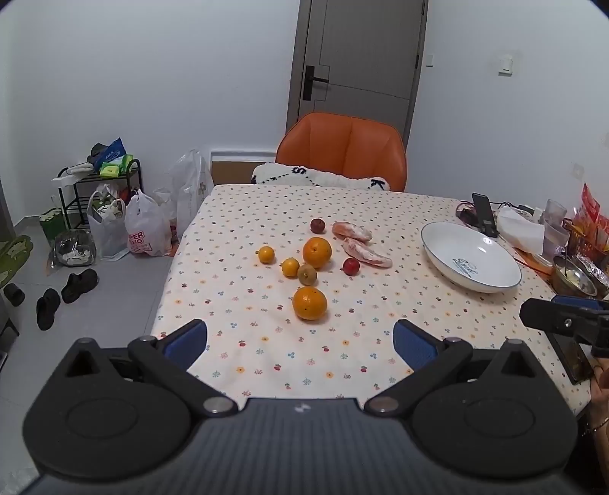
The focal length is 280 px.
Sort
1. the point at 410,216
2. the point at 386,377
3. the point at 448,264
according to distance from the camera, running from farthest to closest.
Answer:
1. the point at 410,216
2. the point at 448,264
3. the point at 386,377

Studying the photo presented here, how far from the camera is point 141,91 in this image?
1.402m

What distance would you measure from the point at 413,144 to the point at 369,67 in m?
0.626

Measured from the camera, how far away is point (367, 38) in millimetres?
1427

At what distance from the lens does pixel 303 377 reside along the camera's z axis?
26.1 cm

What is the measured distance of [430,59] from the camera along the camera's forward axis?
4.677 ft

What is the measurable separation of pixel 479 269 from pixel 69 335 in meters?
1.599

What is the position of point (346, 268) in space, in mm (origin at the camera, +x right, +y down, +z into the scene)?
(64, 20, 406)

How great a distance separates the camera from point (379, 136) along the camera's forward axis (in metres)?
0.948

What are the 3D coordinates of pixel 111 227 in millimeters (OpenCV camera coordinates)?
(-1111, -157, 1388)

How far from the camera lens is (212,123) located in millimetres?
1638

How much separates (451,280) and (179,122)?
1811 millimetres

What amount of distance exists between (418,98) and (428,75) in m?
0.199

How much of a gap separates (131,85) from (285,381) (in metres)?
1.985

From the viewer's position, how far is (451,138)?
54.85 inches

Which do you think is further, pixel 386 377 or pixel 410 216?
pixel 410 216

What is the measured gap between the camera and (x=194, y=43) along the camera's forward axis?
4.292ft

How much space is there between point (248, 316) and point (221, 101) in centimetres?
168.3

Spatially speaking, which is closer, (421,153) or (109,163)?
(109,163)

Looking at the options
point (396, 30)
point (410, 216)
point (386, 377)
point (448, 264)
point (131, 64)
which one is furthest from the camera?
point (396, 30)

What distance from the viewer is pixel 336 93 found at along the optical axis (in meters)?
1.639

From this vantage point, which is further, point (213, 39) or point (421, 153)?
point (421, 153)

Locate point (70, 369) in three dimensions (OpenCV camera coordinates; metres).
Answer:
(-0.072, 0.036, 0.060)
